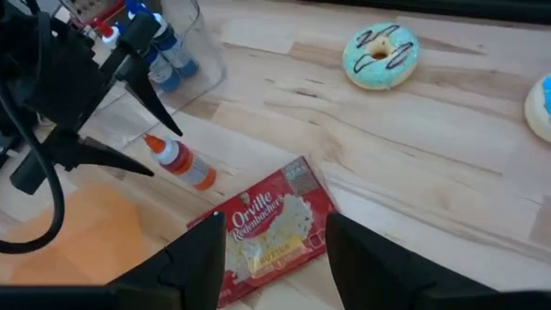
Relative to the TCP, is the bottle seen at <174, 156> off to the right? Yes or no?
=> No
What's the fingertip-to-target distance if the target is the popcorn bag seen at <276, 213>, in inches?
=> 9.2 in
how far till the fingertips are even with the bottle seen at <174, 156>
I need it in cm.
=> 21.7 cm
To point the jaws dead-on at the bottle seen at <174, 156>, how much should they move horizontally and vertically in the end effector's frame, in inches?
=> Left: 3.5 in, then down: 1.8 in
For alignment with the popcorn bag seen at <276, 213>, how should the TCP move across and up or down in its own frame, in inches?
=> Right: 0.8 in, then down: 4.2 in
